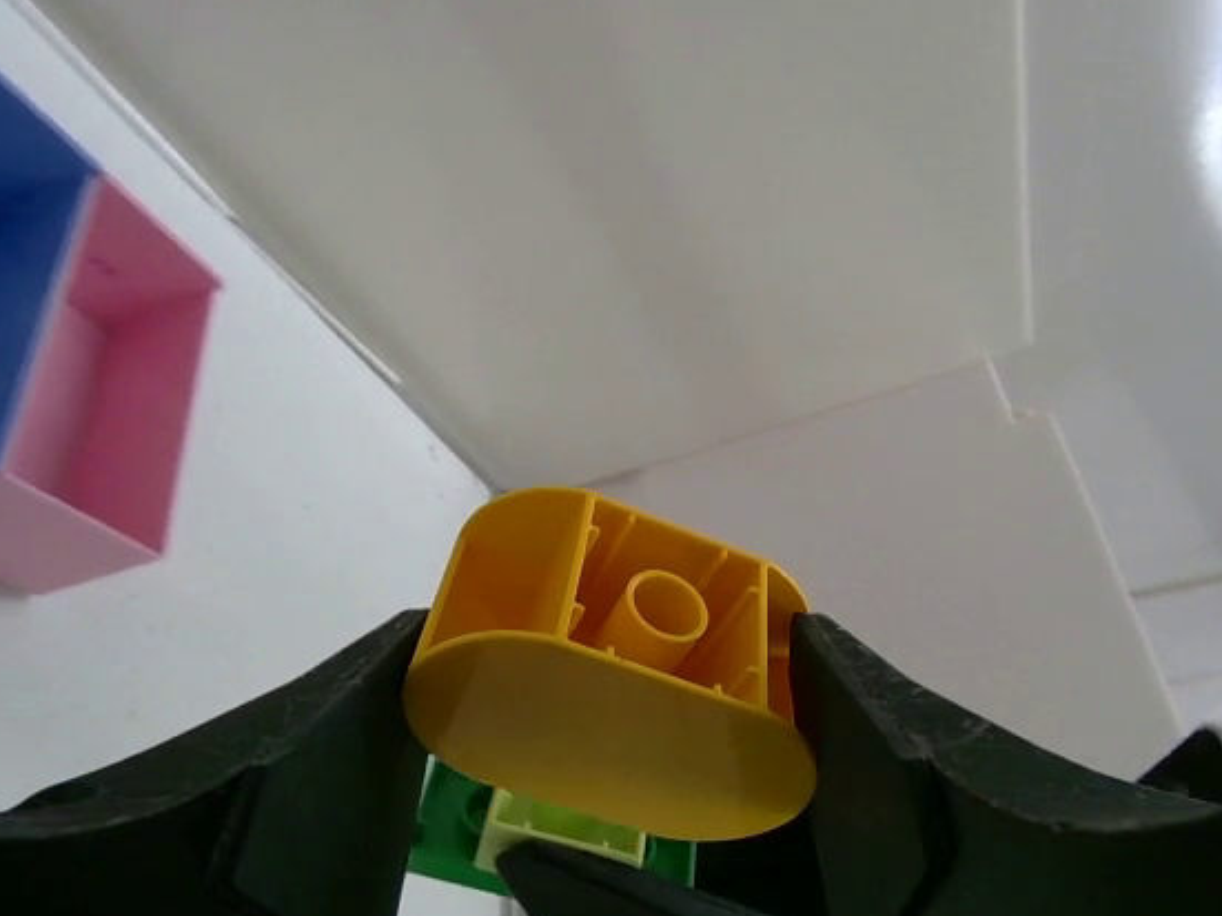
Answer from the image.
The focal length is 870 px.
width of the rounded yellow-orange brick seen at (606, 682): 2.2 inches
